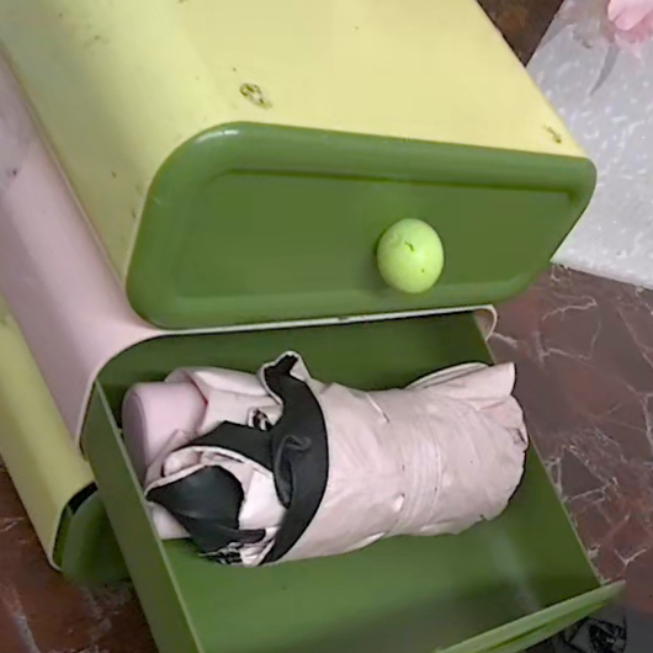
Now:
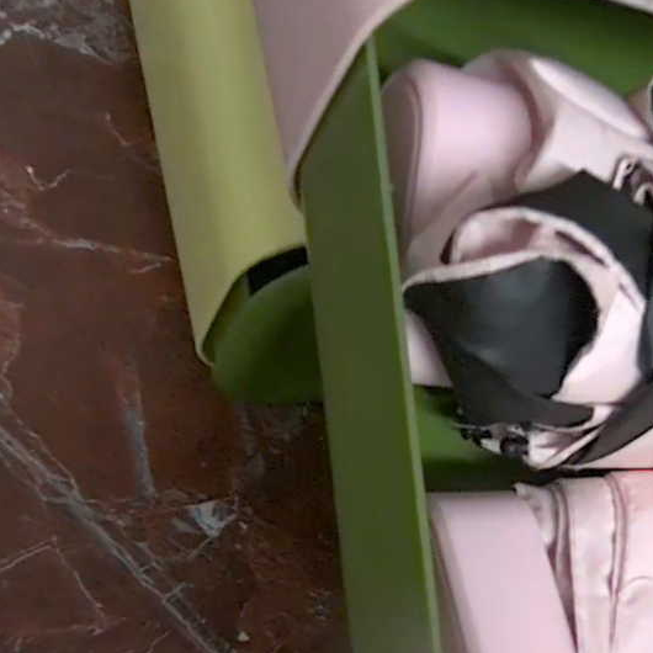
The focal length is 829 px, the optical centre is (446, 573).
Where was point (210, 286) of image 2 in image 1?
[49, 521]
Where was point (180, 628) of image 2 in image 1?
out of view
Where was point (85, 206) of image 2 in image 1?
out of view
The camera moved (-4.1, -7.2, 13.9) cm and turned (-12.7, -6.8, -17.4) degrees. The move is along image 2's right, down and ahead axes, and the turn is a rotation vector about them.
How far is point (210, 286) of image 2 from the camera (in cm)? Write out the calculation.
Same point in image 1: (49, 521)
Lens distortion: small, but non-square pixels can throw off triangulation
Depth by eye ≈ 20.1 cm
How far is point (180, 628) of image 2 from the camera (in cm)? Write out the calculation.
Same point in image 1: out of view, so can't triangulate
Depth by eye ≈ 22.2 cm
